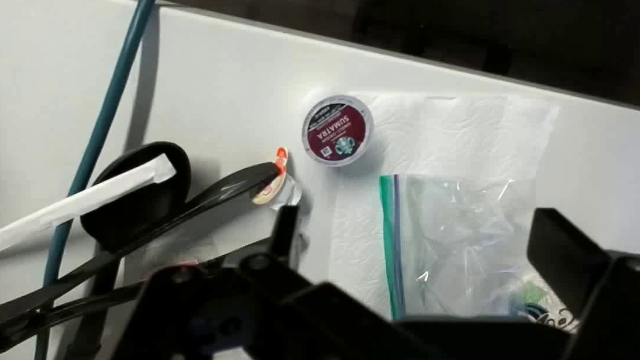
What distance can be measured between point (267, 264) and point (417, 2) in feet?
3.82

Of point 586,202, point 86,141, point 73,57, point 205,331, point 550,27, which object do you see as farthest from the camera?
point 550,27

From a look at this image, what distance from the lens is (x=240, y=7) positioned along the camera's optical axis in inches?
41.66

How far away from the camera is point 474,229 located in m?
0.40

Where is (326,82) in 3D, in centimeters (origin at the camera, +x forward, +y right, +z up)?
(31.4, 0.5, 7.1)

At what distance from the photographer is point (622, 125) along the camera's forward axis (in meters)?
0.39

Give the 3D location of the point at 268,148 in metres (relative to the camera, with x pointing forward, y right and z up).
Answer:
(0.327, -0.039, 0.024)

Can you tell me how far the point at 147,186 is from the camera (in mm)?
288

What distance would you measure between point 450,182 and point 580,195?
147 mm

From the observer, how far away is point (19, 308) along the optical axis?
0.30 m

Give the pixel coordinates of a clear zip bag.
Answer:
(453,239)

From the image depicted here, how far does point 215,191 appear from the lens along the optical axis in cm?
31.7

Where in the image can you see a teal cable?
(113, 99)

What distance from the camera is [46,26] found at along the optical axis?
264mm

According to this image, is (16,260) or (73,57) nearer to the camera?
(73,57)

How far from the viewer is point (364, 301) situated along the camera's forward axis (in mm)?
417

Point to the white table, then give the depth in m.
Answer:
(219, 76), 0.297 m

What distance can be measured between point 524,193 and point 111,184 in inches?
13.56

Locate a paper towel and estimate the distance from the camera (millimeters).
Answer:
[360, 245], 386 millimeters

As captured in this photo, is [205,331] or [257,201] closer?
[205,331]

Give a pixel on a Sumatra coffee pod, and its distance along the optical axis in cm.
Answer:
[336,131], 29.4 cm

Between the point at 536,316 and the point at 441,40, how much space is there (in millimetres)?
930
